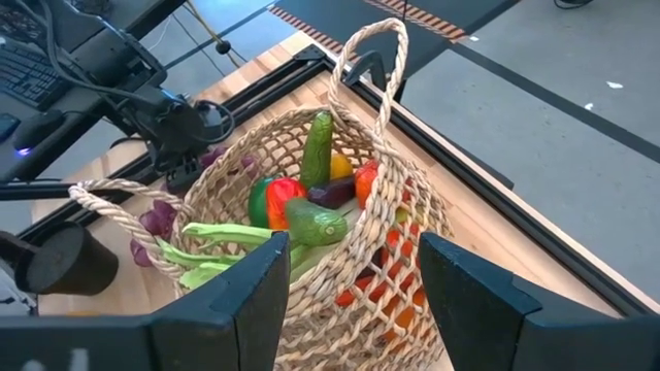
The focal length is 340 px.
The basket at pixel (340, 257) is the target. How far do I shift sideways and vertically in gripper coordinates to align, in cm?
right 0.1, down 9.4
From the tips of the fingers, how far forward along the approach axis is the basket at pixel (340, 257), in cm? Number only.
13.9
